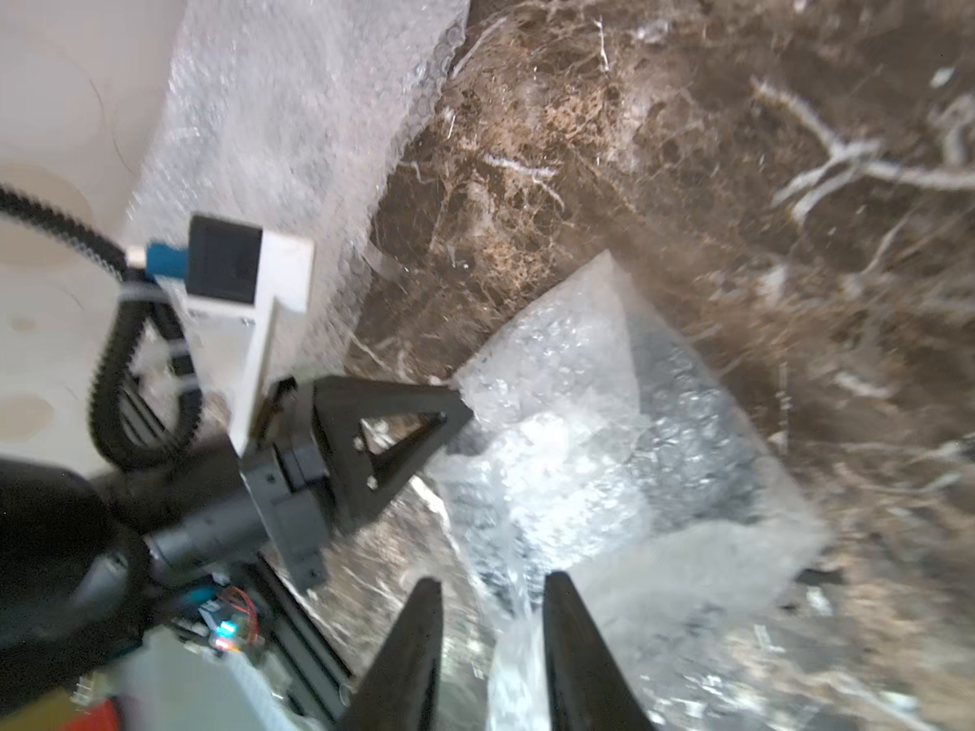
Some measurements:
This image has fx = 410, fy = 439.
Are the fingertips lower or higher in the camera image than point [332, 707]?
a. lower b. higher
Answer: b. higher
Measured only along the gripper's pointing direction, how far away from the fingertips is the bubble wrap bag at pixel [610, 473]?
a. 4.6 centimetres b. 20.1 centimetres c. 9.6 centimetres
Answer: c. 9.6 centimetres
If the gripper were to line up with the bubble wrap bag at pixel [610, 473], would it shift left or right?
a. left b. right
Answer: b. right
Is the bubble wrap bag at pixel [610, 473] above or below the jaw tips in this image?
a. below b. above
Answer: b. above
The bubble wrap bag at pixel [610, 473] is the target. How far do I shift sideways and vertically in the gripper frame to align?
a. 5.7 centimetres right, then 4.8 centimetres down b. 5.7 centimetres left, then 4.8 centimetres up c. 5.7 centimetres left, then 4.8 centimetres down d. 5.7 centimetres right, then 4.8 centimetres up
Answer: a. 5.7 centimetres right, then 4.8 centimetres down
